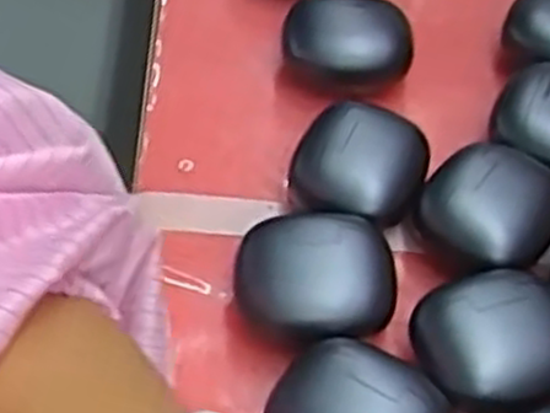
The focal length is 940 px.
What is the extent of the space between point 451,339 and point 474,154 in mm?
86

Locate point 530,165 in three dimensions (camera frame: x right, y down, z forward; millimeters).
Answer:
(100, -16, 367)

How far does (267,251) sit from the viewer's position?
335mm

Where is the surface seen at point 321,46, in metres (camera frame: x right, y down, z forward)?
(0.020, -0.069, 0.410)

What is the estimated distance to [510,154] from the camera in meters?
0.368

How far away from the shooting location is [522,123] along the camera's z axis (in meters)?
0.380

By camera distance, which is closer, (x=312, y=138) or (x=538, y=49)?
(x=312, y=138)

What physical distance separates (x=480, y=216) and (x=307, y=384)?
0.097 metres

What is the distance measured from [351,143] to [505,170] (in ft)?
0.196

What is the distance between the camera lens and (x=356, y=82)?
418 millimetres

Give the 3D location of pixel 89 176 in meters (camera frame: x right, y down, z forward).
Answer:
(-0.054, -0.009, 0.276)

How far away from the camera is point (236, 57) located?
0.447m

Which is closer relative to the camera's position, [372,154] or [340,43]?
[372,154]

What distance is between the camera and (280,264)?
332 millimetres

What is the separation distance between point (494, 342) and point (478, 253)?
0.043m

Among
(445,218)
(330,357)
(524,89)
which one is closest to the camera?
(330,357)

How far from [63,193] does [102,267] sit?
24mm

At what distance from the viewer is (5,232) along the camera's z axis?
0.254 metres

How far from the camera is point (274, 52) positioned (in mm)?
447

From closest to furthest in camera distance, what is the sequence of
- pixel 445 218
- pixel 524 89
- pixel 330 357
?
pixel 330 357, pixel 445 218, pixel 524 89

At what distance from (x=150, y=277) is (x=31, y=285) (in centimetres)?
7.1

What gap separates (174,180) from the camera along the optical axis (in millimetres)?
393

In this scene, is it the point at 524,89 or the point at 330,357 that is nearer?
the point at 330,357
